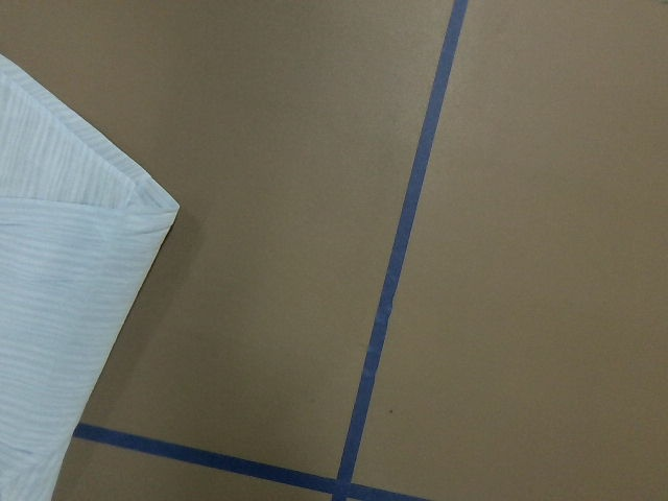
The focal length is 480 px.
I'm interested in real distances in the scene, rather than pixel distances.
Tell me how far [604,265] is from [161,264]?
310mm

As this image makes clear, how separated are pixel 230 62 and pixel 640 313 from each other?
0.341 m

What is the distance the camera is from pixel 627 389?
0.340m

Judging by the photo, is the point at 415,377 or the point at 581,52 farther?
the point at 581,52

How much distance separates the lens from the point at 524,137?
1.143ft

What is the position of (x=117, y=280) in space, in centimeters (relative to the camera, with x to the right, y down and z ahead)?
(-13.6, 1.9, 30.1)

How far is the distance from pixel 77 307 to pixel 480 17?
343mm

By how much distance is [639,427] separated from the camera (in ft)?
1.114

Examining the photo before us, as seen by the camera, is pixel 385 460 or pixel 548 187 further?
pixel 548 187

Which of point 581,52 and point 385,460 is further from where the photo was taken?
point 581,52

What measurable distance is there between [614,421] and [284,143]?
0.302 meters

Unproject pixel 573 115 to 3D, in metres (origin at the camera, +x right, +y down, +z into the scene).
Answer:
(0.174, -0.098, 0.352)

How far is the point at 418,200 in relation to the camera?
1.112 ft

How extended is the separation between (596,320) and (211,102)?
0.311 m

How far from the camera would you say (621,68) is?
358mm

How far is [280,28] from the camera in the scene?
0.340 meters

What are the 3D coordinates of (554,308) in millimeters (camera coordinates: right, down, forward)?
(155, 42, 341)

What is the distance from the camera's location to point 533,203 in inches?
13.59

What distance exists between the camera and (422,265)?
0.336 m

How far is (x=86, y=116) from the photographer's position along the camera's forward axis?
32.5cm

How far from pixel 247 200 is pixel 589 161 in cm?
24.7
